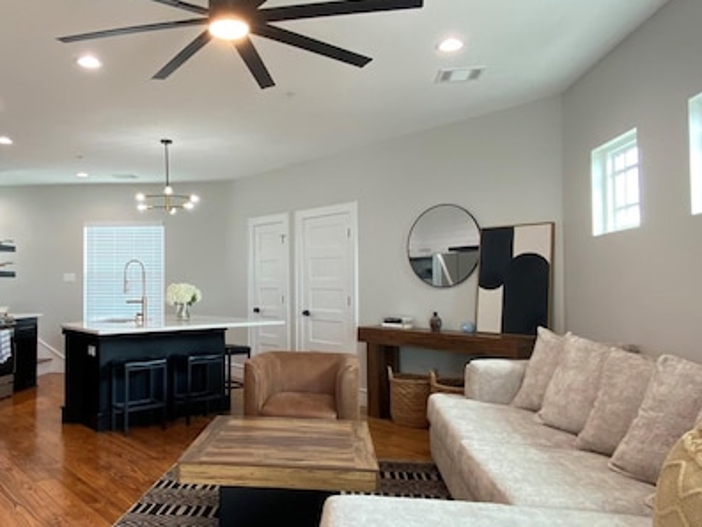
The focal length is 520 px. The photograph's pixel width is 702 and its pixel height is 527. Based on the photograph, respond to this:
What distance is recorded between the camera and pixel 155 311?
7280mm

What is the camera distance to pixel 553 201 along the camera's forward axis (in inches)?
181

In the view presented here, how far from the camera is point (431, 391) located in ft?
15.1

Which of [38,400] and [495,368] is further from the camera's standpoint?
[38,400]

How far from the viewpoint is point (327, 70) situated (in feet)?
12.2

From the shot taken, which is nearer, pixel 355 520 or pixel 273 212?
pixel 355 520

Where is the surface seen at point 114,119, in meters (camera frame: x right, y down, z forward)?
(-2.14, -1.29, 4.47)

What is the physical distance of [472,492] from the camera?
2384 millimetres

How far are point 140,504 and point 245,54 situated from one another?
247 centimetres

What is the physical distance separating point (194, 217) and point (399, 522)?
6.39 m

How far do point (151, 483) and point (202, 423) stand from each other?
1.54 metres

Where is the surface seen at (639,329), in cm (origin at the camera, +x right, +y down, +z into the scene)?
(170, 41, 344)

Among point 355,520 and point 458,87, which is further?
point 458,87

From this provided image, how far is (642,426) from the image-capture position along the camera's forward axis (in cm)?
228

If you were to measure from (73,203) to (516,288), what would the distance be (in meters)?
6.05

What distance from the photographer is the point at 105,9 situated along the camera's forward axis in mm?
2702

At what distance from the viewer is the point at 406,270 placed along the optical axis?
5408mm

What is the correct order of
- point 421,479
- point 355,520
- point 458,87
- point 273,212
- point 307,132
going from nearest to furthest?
point 355,520
point 421,479
point 458,87
point 307,132
point 273,212

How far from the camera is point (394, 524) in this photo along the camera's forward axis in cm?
155

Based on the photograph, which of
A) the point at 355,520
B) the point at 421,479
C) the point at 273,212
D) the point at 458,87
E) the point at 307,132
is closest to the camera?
the point at 355,520

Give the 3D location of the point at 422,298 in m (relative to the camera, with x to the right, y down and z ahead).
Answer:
(0.67, 0.36, 5.28)

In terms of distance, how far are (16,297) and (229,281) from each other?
3.17 m

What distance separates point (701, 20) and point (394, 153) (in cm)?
294
